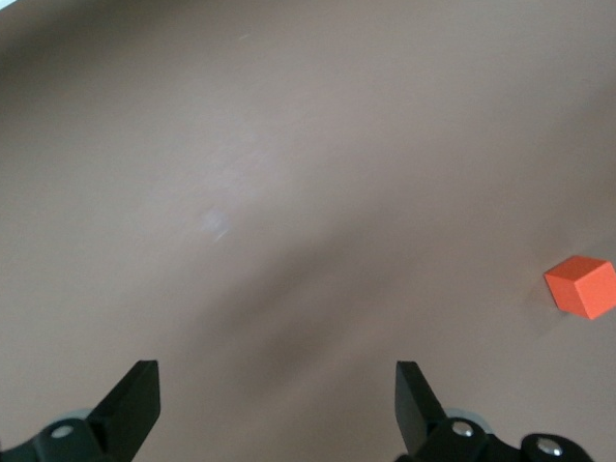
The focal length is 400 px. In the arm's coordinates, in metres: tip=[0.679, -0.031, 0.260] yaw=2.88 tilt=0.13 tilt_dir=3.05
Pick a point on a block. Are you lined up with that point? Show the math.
Block: at (585, 286)
Going straight down, the gripper lands at: (263, 259)
Gap right in the picture: about 0.350 m
Gap up in the picture: about -0.037 m
Picture right, in the arm's axes = (cos(yaw), sin(yaw)) = (cos(2.88), sin(2.88)) = (-0.966, 0.259)
Picture up, in the arm's axes = (-sin(yaw), cos(yaw)) = (-0.259, -0.966)
Move = gap right * picture right + gap up * picture up = 0.350 * (-0.966, 0.259) + (-0.037) * (-0.259, -0.966) = (-0.329, 0.126) m
New position = tip + move = (0.679, -0.031) + (-0.329, 0.126) = (0.350, 0.095) m
Distance to move = sqrt((-0.329)^2 + 0.126^2) = 0.352 m
Lined up (within 0.02 m)? 0.352 >= 0.02, so no
